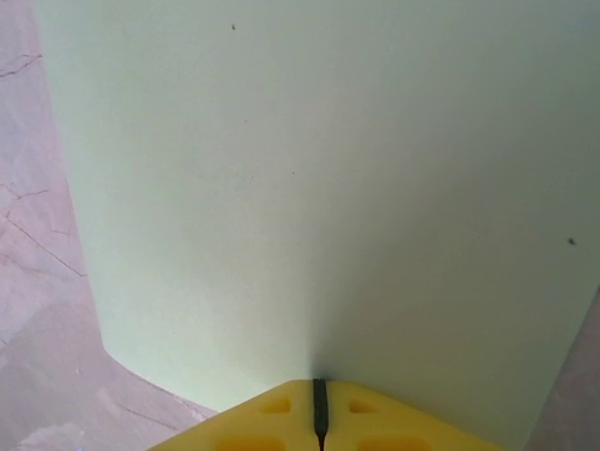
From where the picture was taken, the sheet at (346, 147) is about 0.067 meters away.
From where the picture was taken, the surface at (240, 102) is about 0.073 meters away.
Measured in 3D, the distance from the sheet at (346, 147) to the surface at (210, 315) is 0.053 meters.
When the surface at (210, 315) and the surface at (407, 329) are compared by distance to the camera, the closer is the surface at (407, 329).
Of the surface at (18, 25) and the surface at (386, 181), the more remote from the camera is the surface at (18, 25).
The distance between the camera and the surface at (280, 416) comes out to 0.076 meters.
